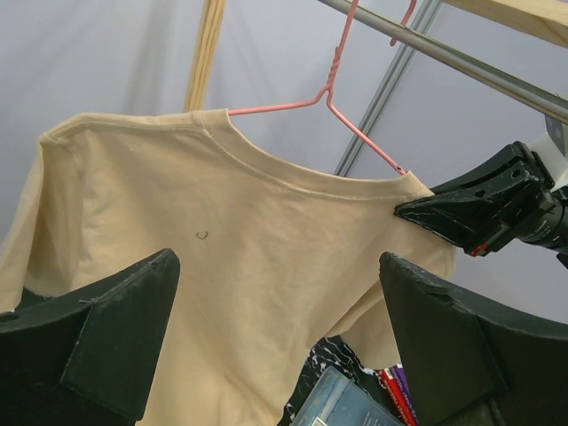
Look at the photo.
Still short of the t-shirt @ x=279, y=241 after the jaws advance 0.1 m straight ahead? (yes/no)
yes
how far is the t-shirt off the gripper centerline, left or right? In m, please. Tell me briefly.
Roughly 0.006 m to the left.
